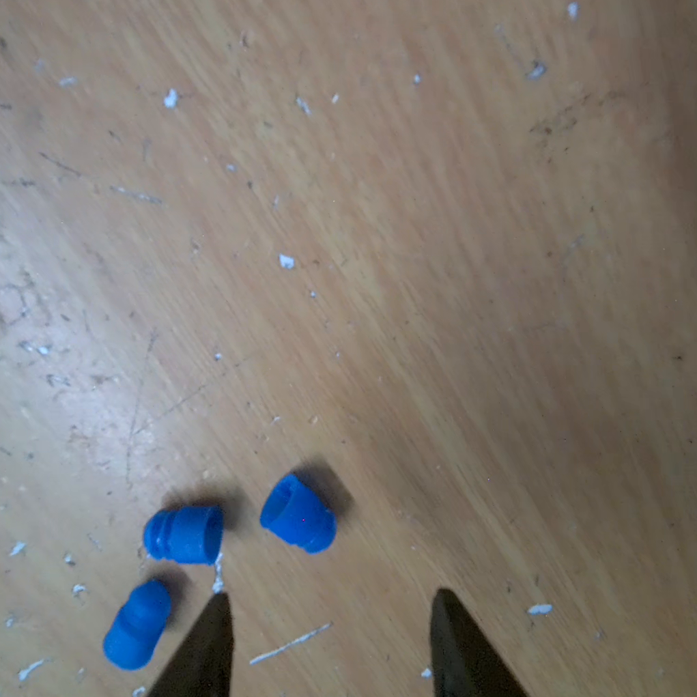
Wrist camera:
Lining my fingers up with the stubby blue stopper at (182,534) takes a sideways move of 4 cm to the left.
